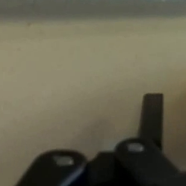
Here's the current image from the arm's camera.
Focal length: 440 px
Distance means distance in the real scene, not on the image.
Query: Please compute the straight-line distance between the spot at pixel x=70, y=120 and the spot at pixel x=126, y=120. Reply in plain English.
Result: Just about 1.0 inches.
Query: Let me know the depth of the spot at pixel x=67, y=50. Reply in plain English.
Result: Its depth is about 6.4 inches.
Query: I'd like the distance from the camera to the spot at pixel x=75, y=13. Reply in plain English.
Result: Around 6.2 inches.
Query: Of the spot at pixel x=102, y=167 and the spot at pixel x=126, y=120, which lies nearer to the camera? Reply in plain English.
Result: The spot at pixel x=102, y=167 is nearer.
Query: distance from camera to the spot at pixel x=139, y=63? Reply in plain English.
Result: 6.9 inches, roughly.
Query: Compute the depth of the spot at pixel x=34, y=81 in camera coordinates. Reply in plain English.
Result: The depth is 6.3 inches.
